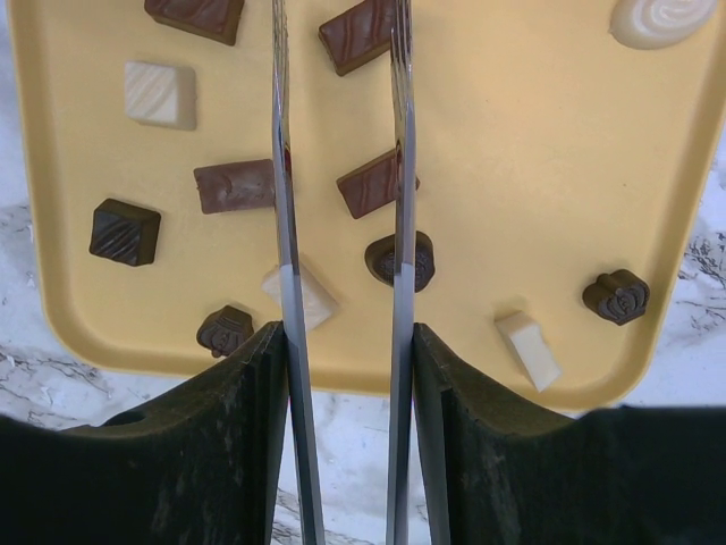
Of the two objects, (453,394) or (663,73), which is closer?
(453,394)

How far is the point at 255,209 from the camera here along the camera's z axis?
0.710 feet

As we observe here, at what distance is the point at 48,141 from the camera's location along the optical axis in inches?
8.03

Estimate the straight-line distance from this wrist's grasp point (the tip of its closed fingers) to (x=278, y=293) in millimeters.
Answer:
76

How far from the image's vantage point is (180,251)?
222 millimetres

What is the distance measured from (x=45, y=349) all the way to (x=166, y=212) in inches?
4.25

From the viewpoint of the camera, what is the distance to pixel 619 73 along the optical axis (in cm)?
19.7

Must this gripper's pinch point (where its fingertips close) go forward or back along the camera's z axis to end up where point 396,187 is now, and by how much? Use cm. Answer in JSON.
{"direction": "forward", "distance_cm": 5.0}

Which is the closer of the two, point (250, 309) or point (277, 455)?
point (277, 455)

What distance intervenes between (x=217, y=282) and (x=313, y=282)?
0.164 ft

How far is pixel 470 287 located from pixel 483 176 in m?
0.056

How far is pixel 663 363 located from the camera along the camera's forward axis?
9.51 inches

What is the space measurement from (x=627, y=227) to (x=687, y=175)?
0.034m

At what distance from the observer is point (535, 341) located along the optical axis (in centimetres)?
21.4

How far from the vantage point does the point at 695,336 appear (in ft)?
0.776

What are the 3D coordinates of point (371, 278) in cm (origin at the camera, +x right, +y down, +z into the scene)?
(0.2, 0.2, 22.6)

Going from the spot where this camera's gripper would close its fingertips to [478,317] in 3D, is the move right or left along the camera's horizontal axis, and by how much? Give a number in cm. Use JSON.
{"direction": "right", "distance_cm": 6.4}

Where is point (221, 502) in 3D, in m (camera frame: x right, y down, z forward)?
(-0.026, 0.040, 0.078)

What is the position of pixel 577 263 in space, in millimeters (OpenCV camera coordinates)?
(106, -6, 223)

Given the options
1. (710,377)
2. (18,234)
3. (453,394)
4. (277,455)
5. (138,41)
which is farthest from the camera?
(710,377)

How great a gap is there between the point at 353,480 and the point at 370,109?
0.208 metres

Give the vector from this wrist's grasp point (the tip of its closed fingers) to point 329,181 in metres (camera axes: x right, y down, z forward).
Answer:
(-0.012, -0.065, 0.063)

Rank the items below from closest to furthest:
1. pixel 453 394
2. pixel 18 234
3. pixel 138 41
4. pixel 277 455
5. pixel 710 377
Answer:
pixel 453 394 → pixel 277 455 → pixel 138 41 → pixel 18 234 → pixel 710 377

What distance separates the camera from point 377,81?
0.653 feet

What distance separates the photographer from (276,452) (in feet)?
0.400

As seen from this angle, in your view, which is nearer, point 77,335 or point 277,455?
point 277,455

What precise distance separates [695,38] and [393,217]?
15.3 centimetres
